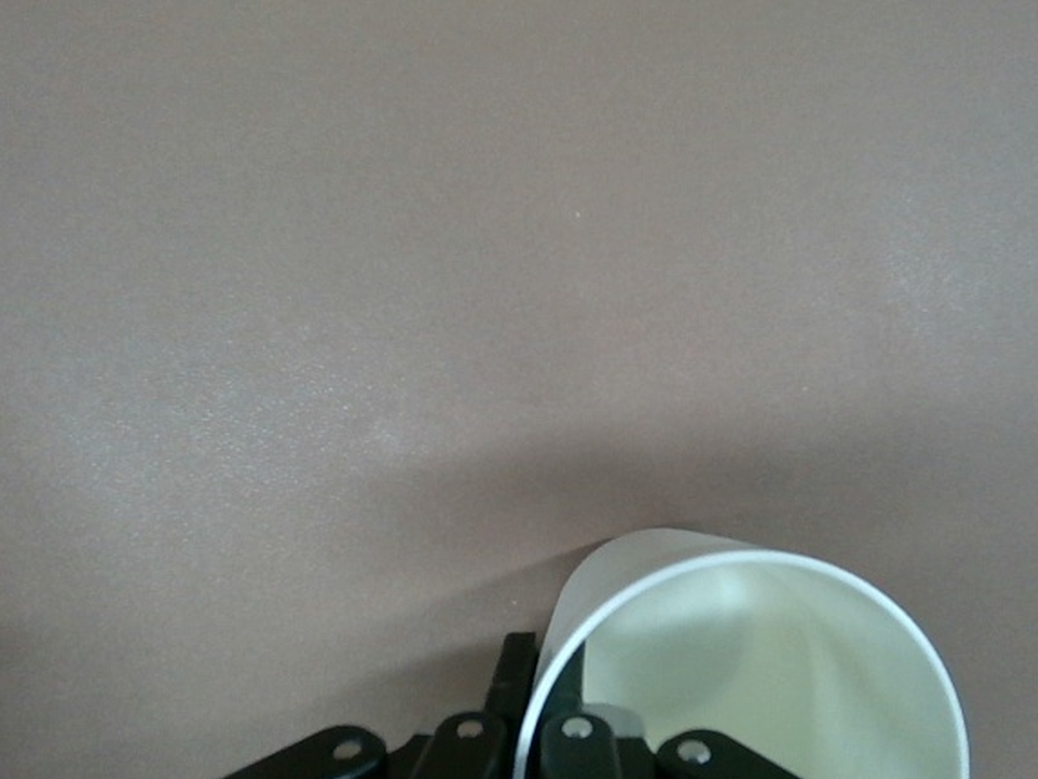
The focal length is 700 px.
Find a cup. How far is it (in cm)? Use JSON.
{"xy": [763, 645], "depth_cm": 18.9}
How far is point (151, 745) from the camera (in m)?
0.181
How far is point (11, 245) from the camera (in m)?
0.181
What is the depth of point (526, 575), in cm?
19.4
